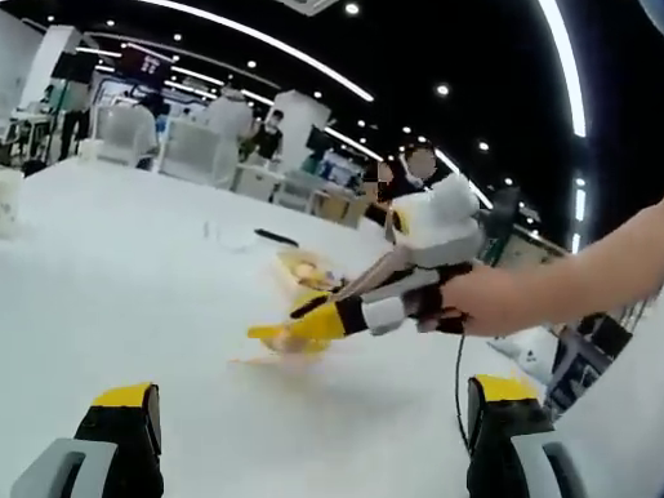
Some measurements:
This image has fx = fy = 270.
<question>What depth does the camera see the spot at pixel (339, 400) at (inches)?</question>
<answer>about 9.9 in</answer>
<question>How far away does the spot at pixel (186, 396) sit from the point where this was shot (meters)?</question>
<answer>about 0.175 m</answer>
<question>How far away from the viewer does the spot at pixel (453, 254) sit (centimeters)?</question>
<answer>about 21.4 cm</answer>
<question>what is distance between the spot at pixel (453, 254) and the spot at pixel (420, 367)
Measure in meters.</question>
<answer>about 0.247 m</answer>
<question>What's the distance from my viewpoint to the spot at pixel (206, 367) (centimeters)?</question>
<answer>about 21.7 cm</answer>
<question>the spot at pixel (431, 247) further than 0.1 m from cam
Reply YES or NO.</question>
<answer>YES</answer>
